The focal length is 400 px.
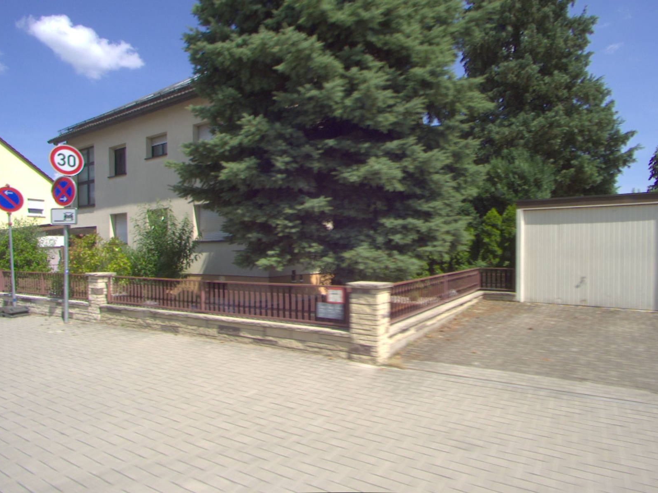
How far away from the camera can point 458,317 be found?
7.92 m

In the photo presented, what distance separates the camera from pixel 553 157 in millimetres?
13273

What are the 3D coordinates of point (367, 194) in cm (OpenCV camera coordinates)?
(66, -86, 691)

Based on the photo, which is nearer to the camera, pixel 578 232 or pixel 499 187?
pixel 578 232

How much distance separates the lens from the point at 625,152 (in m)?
13.5

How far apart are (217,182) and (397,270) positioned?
3958mm

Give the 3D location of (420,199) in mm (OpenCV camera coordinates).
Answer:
(1689, -822, 7327)

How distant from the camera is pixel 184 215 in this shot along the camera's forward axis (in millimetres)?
14835

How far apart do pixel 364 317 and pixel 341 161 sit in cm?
270

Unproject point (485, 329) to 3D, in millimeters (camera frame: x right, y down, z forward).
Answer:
(2722, 1390, 6882)

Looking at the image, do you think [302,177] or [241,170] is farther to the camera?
[302,177]

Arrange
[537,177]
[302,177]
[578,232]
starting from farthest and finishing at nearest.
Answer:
[537,177] > [578,232] > [302,177]

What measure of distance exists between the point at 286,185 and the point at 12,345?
202 inches

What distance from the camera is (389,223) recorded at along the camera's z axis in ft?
21.9

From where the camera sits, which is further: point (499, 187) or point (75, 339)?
point (499, 187)

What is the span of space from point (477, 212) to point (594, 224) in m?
4.64

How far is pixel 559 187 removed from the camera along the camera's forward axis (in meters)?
13.3

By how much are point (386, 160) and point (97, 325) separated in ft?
21.5

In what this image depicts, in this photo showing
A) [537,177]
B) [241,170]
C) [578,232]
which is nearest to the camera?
[241,170]

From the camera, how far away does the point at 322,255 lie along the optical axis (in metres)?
6.78

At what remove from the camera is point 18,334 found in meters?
7.66

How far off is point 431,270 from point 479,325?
19.5 feet

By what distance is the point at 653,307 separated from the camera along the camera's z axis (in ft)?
26.2
